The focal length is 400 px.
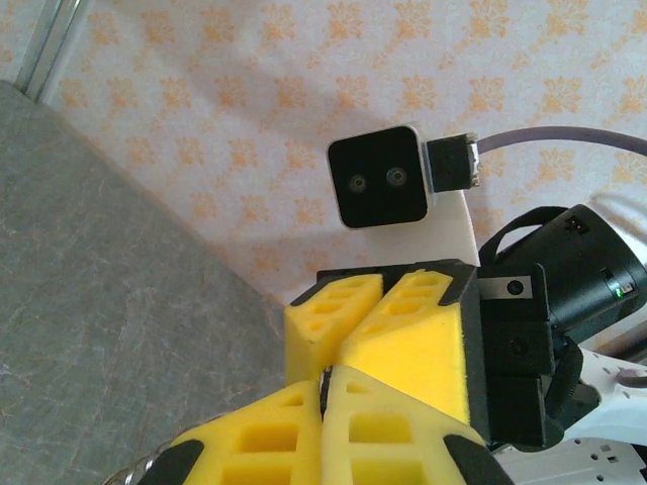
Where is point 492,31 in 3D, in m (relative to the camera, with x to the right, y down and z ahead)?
(0.228, -0.278, 0.516)

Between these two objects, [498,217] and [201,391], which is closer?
[201,391]

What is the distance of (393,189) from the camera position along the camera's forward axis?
6.84 inches

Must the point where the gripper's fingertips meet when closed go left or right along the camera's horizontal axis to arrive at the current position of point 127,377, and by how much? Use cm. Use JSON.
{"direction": "left", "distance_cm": 21.0}

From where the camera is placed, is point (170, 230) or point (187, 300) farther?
point (170, 230)

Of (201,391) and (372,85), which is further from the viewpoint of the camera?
(372,85)

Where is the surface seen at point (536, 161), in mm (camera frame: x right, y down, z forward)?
(312, -118, 566)

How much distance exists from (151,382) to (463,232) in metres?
0.406

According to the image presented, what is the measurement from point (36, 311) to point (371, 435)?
460mm

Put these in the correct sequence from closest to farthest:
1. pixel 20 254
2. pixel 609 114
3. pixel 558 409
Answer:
pixel 558 409
pixel 20 254
pixel 609 114

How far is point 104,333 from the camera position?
1.467ft

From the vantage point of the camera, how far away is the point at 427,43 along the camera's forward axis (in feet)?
1.762

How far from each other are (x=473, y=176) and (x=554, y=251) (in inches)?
3.21

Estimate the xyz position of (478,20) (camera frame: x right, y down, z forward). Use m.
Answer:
(0.209, -0.291, 0.515)

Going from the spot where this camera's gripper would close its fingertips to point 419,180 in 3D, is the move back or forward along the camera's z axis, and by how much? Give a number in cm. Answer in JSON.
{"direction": "forward", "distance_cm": 7.5}

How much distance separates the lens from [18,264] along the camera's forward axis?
1.427 ft

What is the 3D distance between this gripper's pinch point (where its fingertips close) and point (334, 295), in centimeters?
5.1

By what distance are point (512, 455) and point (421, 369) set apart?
38.3cm

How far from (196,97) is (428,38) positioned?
35.7 cm

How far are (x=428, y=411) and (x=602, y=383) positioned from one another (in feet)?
0.952

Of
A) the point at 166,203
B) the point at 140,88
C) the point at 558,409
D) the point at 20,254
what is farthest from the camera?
the point at 166,203

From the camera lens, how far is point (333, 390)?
0.081 m

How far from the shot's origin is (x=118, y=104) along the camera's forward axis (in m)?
0.657

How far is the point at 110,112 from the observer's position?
26.21 inches

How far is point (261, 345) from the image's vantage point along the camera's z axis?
60.7 centimetres

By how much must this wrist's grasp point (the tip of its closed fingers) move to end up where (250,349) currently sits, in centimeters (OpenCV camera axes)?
(-10.2, 12.1, 49.2)

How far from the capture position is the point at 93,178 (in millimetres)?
606
